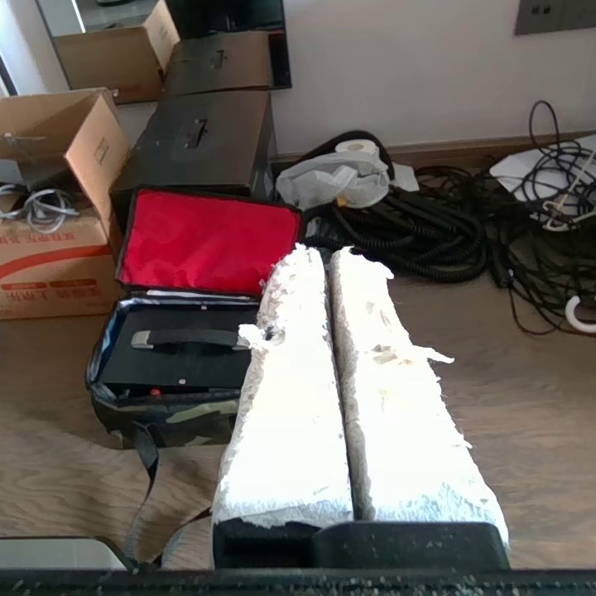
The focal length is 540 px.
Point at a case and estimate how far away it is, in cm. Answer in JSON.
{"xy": [209, 241], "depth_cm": 88.9}
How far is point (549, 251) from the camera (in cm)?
105.9
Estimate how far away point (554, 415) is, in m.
0.817
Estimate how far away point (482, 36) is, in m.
1.116
